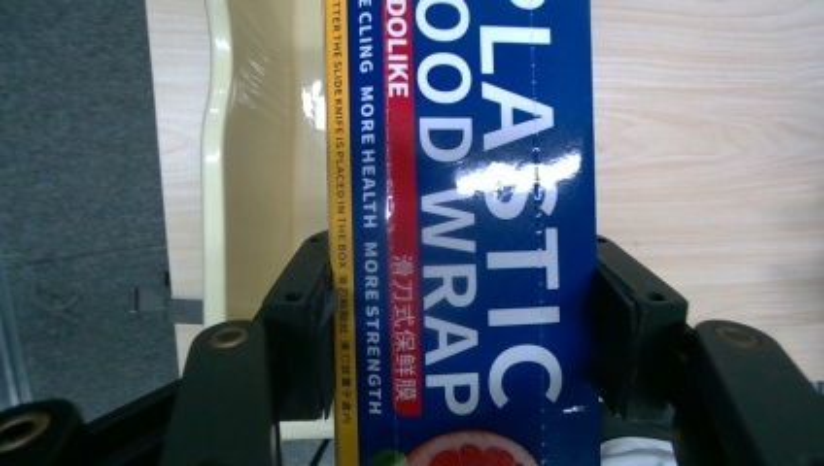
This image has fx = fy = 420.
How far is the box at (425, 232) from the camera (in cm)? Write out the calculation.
Physical size ≈ 5.2 cm
Edge pixels: (331, 234), (594, 229)
Size in the image = √((594 − 331)² + (234 − 229)²) = 263 px
Depth = focal length × physical size ÷ size in the image = 420 × 5.2 ÷ 263 = 8.3 cm
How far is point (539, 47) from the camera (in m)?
0.083
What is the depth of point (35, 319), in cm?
91.8
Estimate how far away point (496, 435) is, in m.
0.082
